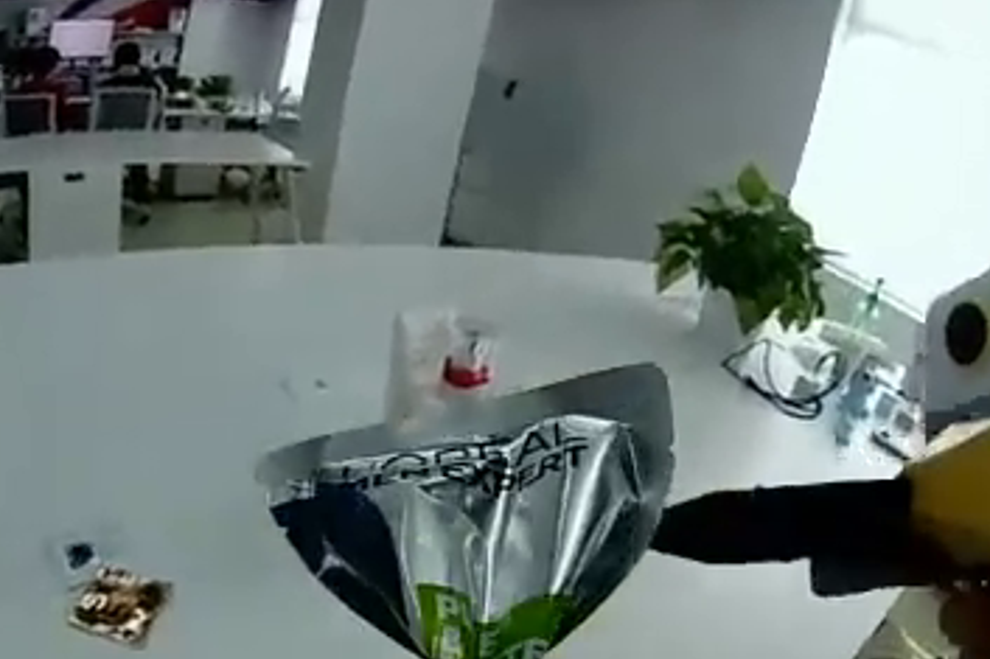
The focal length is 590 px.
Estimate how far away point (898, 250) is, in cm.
185.8
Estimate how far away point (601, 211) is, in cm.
301.2
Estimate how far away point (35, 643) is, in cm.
30.4
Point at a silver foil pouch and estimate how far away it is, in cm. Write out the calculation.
Location: (478, 528)
Endpoints: (324, 580), (665, 498)
Size in pixels = √((665 - 324)² + (580 - 498)²) = 351 px
Physical size ≈ 7.6 cm
Distance = focal length × physical size / size in pixels = 590 × 7.6 / 351 = 12.8 cm
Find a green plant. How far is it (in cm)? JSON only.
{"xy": [741, 239], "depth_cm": 101.2}
